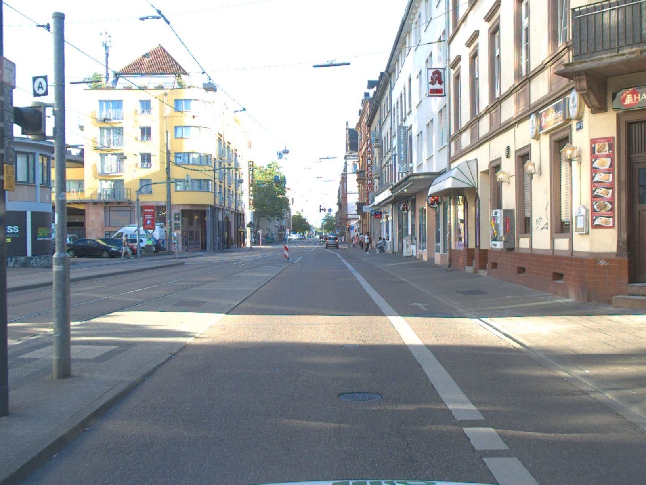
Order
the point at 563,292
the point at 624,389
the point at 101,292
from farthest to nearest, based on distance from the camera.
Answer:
the point at 101,292
the point at 563,292
the point at 624,389

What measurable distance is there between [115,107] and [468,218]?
5732 centimetres

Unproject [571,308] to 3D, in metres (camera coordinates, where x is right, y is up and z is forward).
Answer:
(4.73, -1.19, 12.22)

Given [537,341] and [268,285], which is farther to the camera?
[268,285]

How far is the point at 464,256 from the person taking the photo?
2405cm

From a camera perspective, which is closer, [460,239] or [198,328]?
[198,328]

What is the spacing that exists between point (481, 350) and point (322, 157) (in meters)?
52.5

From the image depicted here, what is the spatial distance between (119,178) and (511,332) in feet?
219

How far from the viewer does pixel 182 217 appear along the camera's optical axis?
72156mm

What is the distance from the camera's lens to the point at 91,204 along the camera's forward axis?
235 feet

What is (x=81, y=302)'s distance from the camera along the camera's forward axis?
16.9 m

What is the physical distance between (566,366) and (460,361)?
4.03ft

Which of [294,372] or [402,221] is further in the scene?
[402,221]

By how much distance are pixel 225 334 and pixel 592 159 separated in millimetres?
7639

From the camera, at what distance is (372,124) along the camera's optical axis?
228ft

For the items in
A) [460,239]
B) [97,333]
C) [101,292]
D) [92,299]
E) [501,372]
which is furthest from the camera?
[460,239]

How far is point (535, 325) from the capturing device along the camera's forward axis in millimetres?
10421

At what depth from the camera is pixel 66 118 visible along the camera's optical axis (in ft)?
21.6

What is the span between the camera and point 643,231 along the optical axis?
11998 millimetres

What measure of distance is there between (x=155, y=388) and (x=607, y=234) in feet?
30.3

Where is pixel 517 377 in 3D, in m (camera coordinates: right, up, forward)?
(2.11, -1.40, 7.01)

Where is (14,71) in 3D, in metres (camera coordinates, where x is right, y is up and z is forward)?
(-2.46, 1.30, 5.31)

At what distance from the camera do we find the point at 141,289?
21.0 meters
